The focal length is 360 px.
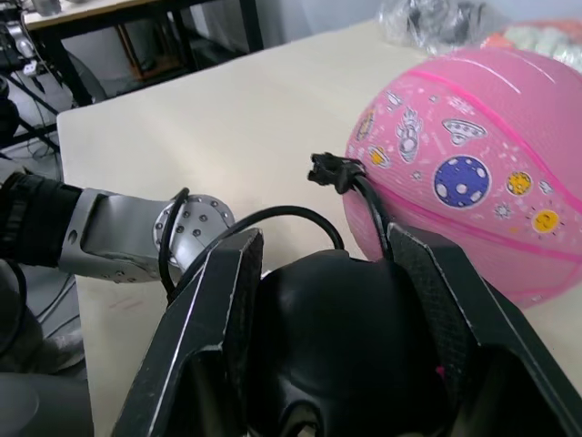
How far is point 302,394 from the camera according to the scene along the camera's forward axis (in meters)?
0.065

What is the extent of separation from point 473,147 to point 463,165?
10mm

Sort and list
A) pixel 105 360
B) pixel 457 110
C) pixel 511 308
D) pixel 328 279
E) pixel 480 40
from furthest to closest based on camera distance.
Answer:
pixel 480 40 → pixel 105 360 → pixel 457 110 → pixel 328 279 → pixel 511 308

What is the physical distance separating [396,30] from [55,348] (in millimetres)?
1309

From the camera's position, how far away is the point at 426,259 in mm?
76

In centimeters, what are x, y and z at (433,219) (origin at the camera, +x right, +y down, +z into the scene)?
(7.9, 0.3, 19.4)

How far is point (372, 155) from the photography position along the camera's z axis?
0.214m

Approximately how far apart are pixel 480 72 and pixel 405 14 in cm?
59.6

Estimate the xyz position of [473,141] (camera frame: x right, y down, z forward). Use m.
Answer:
(0.095, -0.038, 0.182)

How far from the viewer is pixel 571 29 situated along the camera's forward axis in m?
0.508

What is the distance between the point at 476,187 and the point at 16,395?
1.413 ft

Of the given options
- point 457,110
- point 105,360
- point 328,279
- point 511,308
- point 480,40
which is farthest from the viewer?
point 480,40

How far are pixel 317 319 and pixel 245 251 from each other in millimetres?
23

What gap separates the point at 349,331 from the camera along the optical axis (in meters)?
0.073

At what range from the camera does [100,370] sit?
28.4cm

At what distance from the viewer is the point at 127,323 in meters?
0.314

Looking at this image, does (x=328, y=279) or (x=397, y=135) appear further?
(x=397, y=135)

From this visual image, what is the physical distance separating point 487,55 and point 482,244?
0.361 feet

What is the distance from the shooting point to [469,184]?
182 millimetres

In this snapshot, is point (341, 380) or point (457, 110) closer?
point (341, 380)

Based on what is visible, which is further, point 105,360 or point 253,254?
point 105,360

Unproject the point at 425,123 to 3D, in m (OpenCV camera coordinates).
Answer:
(0.075, -0.051, 0.195)

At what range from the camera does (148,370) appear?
56 millimetres
